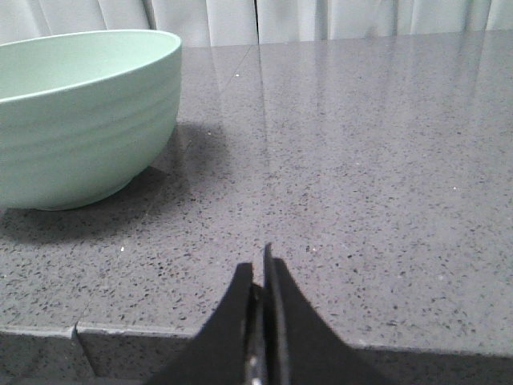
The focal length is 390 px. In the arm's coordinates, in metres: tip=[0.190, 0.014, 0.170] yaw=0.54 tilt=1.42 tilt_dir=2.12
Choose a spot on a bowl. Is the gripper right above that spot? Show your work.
Bowl: pixel (81, 121)
Going straight down, the gripper lands: below the picture
Error right in the picture ≈ -0.094 m
Error up in the picture ≈ 0.114 m
Picture right, in the arm's axes = (cos(yaw), sin(yaw)) = (cos(0.54), sin(0.54)) = (0.858, 0.514)
Picture up, in the arm's axes = (-sin(yaw), cos(yaw)) = (-0.514, 0.858)
Move = error right × picture right + error up × picture up = -0.094 × (0.858, 0.514) + 0.114 × (-0.514, 0.858) = (-0.139, 0.049) m
Target = tip + move = (0.190, 0.014) + (-0.139, 0.049) = (0.051, 0.063) m
Distance to move = √((-0.139)² + 0.049²) = 0.147 m
Lined up (within 0.02 m)? 0.147 ≥ 0.02, so no
